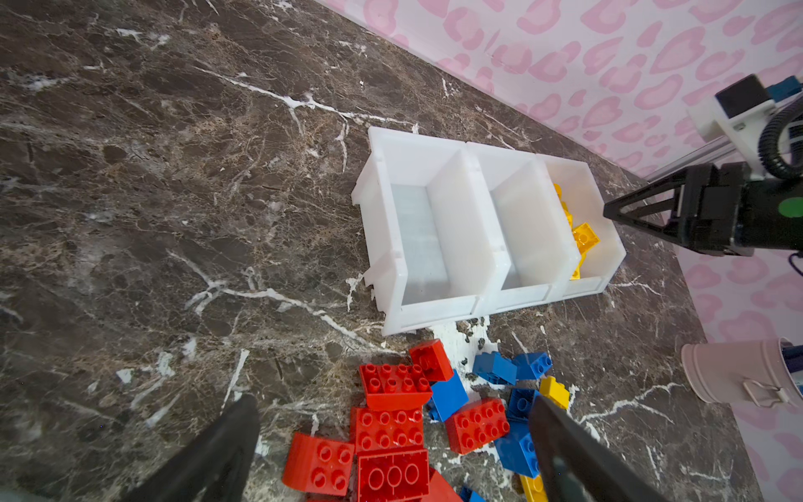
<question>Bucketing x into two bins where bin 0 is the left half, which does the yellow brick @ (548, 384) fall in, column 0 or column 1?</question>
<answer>column 1</answer>
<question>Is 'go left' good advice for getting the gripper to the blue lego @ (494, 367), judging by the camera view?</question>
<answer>no</answer>
